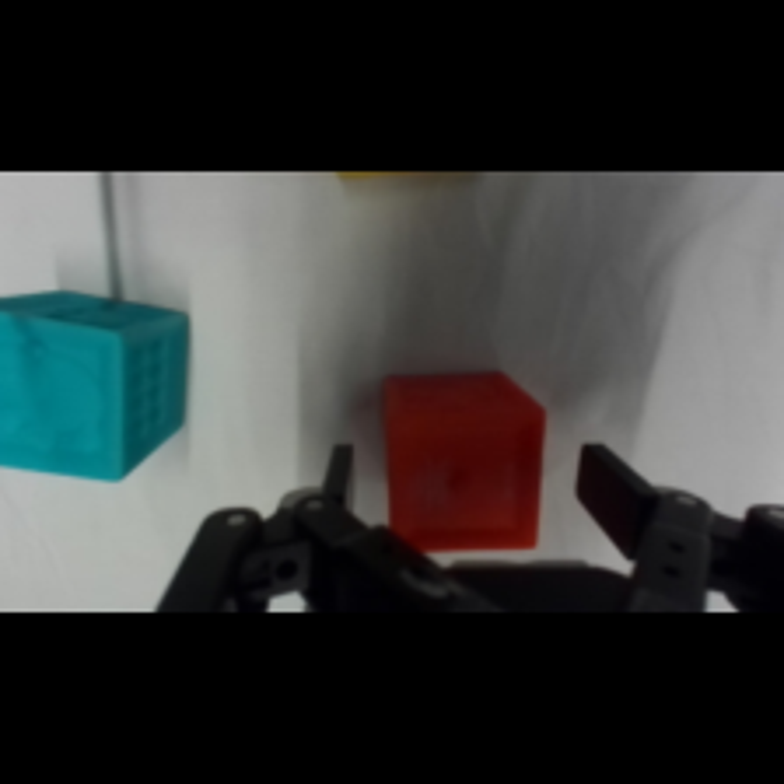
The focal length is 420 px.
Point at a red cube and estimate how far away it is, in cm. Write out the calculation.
Position in the image: (463, 453)
Endpoints: (390, 463), (540, 463)
Size in the image = 540 − 390 = 150 px
Real size ≈ 5.3 cm
Distance = focal length × real size ÷ size in the image = 420 × 5.3 ÷ 150 = 14.8 cm
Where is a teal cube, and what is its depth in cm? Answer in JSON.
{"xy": [92, 386], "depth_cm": 14.3}
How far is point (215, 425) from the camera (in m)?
0.199
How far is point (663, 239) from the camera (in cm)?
17.7
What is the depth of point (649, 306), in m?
0.185
